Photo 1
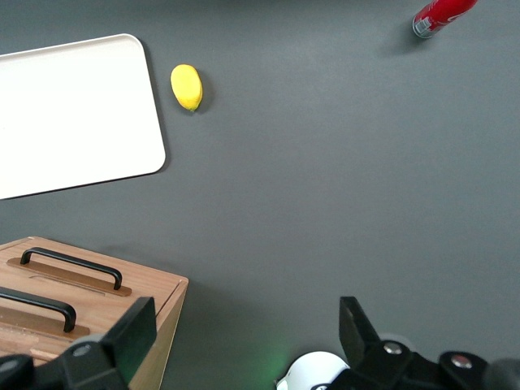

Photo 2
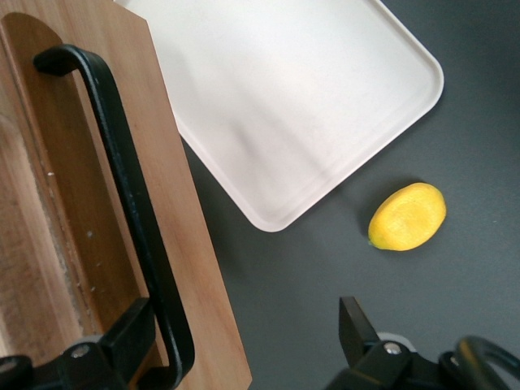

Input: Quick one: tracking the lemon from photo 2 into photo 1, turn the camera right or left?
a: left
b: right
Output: a
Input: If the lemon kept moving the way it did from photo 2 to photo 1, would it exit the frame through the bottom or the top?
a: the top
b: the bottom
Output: a
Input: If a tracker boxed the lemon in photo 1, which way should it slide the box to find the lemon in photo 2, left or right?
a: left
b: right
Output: b
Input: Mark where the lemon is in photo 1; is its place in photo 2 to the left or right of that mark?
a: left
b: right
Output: b
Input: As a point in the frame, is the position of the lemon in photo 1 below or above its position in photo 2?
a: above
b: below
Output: a
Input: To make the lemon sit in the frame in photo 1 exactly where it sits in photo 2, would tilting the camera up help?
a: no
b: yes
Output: b
